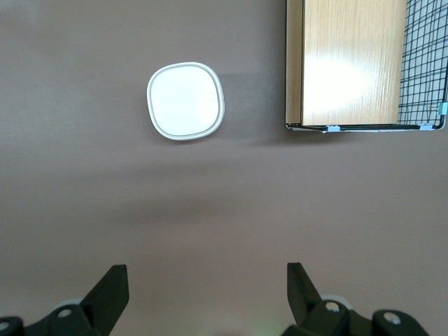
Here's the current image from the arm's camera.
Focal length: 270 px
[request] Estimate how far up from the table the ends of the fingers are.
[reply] About 469 millimeters
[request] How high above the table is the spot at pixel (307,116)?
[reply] About 161 millimeters
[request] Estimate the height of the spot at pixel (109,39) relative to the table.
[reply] About 0 millimeters
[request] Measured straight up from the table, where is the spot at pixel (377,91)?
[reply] About 160 millimeters
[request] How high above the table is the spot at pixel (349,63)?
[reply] About 161 millimeters
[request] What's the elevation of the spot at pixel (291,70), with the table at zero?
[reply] About 16 millimeters
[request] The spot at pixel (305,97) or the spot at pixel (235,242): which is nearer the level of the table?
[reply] The spot at pixel (235,242)
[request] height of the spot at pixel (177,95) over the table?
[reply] About 136 millimeters
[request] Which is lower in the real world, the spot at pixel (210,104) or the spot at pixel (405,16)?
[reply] The spot at pixel (210,104)
